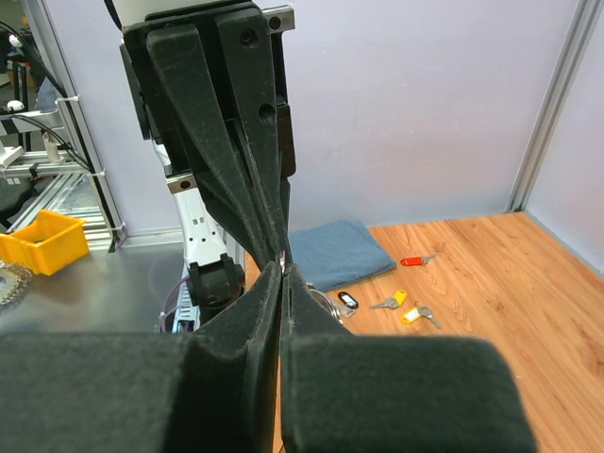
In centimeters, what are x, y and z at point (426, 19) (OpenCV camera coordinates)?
(24.7, -39.9, 70.8)

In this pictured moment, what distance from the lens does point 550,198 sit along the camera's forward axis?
0.878 m

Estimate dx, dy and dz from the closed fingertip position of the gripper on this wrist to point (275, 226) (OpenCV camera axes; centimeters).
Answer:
(-0.5, -1.9, 2.2)

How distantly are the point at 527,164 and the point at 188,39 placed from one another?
0.987 metres

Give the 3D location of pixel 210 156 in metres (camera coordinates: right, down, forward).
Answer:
(-0.039, -0.030, 0.164)

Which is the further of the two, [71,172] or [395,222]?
[71,172]

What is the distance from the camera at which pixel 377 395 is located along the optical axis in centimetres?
3.0

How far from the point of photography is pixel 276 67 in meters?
0.180

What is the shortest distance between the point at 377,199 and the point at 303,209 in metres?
0.190

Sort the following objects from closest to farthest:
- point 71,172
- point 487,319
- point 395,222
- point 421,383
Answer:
point 421,383
point 487,319
point 395,222
point 71,172

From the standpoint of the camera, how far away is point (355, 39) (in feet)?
2.337

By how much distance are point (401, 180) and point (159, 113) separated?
0.796 meters

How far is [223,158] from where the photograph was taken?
0.540 feet

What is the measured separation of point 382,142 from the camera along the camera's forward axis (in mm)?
843

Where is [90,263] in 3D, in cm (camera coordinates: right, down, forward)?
(-45.8, 8.7, 80.0)

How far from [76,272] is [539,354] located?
2.922ft

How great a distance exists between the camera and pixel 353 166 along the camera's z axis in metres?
0.867

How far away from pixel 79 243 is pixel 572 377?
3.118ft

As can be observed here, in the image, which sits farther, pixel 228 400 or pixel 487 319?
pixel 487 319

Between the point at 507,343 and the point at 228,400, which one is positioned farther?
the point at 507,343

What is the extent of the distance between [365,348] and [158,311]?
0.720m

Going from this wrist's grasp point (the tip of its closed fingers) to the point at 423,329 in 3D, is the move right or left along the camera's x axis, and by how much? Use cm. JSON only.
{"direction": "right", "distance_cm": 22.3}

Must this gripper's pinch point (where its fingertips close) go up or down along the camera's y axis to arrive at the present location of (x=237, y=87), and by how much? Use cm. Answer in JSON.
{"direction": "up", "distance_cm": 7.9}

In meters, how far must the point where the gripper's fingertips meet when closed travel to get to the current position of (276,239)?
0.025

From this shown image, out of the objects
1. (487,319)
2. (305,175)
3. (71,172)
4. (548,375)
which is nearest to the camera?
(548,375)

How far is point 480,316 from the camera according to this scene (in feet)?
2.160

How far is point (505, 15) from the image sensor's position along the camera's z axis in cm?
72.4
